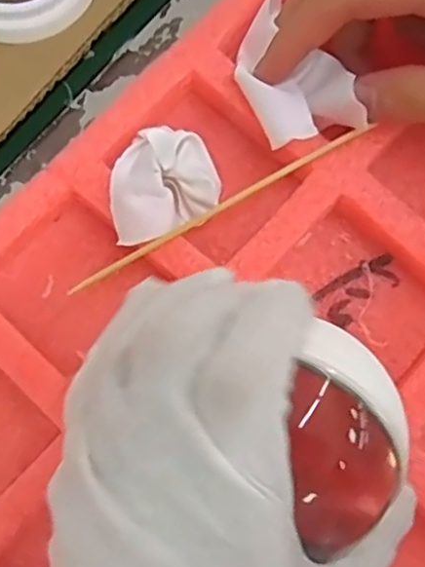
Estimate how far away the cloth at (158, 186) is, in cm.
25.0
